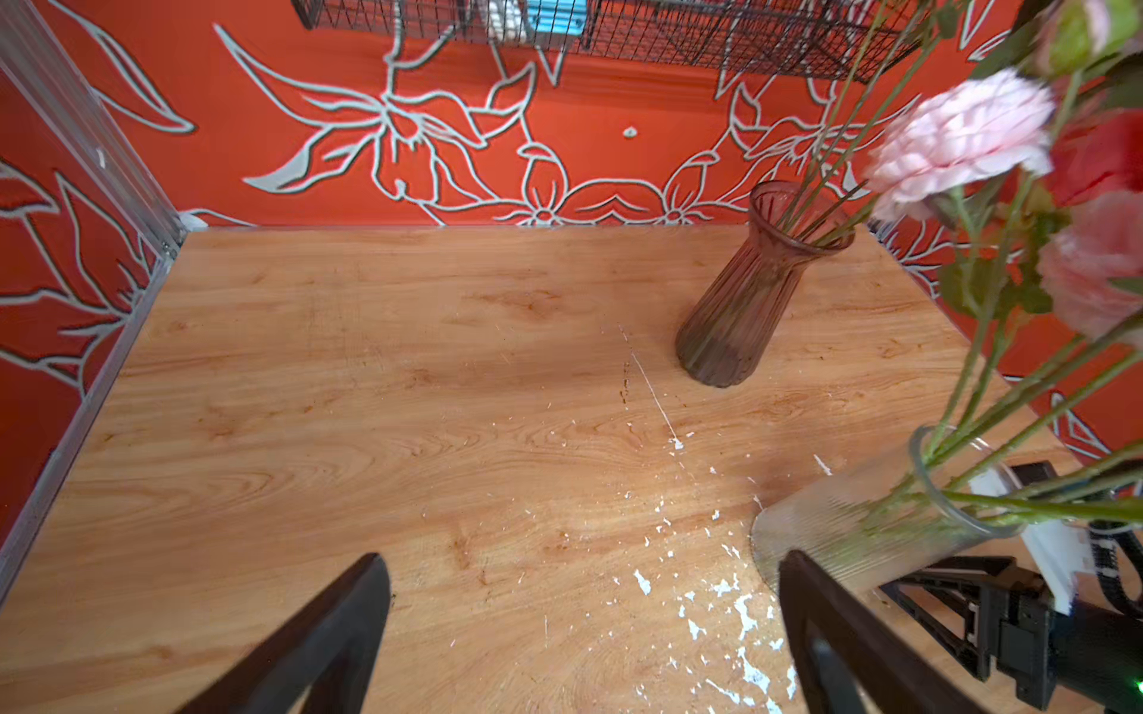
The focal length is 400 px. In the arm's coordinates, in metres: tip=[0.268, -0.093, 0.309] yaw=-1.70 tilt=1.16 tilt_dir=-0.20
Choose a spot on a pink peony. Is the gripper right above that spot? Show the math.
Pink peony: pixel (966, 135)
Spot straight below the gripper: (522, 661)
Error right in the picture ≈ 0.179 m
Error up in the picture ≈ 0.166 m
Picture right, in the arm's axes = (cos(yaw), sin(yaw)) = (cos(-1.70), sin(-1.70)) = (-0.129, -0.992)
Picture up, in the arm's axes = (-sin(yaw), cos(yaw)) = (0.992, -0.129)
Move = error right × picture right + error up × picture up = 0.179 × (-0.129, -0.992) + 0.166 × (0.992, -0.129) = (0.142, -0.199) m
New position = tip + move = (0.268, -0.093) + (0.142, -0.199) = (0.410, -0.292) m
Length of the move = √(0.142² + (-0.199)²) = 0.244 m
Lined up (within 0.02 m)? 0.244 ≥ 0.02, so no
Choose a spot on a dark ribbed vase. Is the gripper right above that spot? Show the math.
Dark ribbed vase: pixel (728, 328)
Spot straight below the gripper: (522, 661)
Error right in the picture ≈ 0.198 m
Error up in the picture ≈ 0.269 m
Picture right, in the arm's axes = (cos(yaw), sin(yaw)) = (cos(-1.70), sin(-1.70)) = (-0.129, -0.992)
Picture up, in the arm's axes = (-sin(yaw), cos(yaw)) = (0.992, -0.129)
Move = error right × picture right + error up × picture up = 0.198 × (-0.129, -0.992) + 0.269 × (0.992, -0.129) = (0.241, -0.231) m
New position = tip + move = (0.268, -0.093) + (0.241, -0.231) = (0.509, -0.324) m
Length of the move = √(0.241² + (-0.231)²) = 0.334 m
Lined up (within 0.02 m)? 0.334 ≥ 0.02, so no
